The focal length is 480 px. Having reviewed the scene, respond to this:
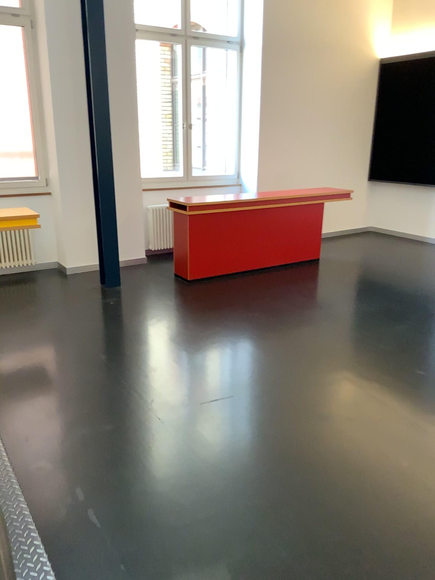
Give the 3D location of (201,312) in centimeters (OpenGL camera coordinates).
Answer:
(-14, -27, -445)

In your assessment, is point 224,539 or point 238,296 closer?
point 224,539

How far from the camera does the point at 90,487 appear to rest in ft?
7.27

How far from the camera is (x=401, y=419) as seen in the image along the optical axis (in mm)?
2787

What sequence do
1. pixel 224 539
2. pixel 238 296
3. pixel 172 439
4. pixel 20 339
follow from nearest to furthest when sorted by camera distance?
pixel 224 539 → pixel 172 439 → pixel 20 339 → pixel 238 296

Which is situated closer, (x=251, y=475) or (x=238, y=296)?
(x=251, y=475)

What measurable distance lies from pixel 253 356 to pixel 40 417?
1548 mm

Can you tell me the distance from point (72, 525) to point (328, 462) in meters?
1.24

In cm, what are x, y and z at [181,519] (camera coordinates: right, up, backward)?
(-15, -100, -205)

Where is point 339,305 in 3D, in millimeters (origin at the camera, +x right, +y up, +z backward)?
(1183, -213, -4621)

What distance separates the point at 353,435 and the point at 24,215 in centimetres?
330

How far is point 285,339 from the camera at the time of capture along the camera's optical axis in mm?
3873

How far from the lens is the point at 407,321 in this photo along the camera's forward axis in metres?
4.27

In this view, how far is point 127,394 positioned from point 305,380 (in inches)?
46.5

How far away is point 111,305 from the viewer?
4562mm

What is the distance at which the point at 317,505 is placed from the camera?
2131 mm

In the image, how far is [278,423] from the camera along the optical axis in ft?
8.98

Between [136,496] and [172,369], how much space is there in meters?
1.25

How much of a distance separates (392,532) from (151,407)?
1453 millimetres

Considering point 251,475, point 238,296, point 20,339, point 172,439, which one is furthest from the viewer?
point 238,296

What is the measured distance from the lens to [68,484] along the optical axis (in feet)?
7.30

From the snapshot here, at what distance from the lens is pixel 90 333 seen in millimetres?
3955
